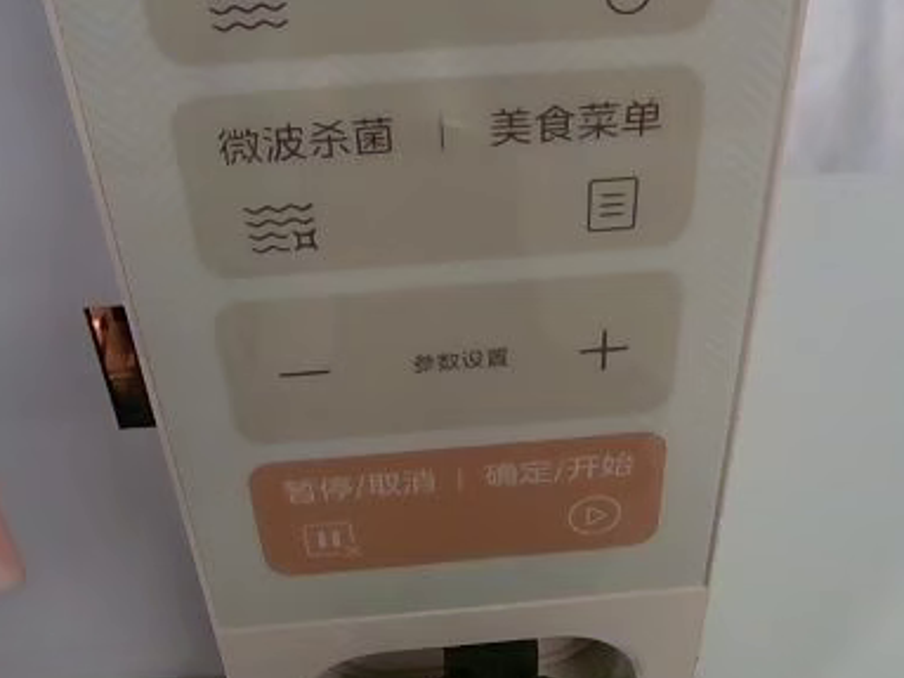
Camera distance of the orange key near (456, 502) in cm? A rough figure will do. 13
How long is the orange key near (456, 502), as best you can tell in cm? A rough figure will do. 6
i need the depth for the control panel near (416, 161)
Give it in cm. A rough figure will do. 10
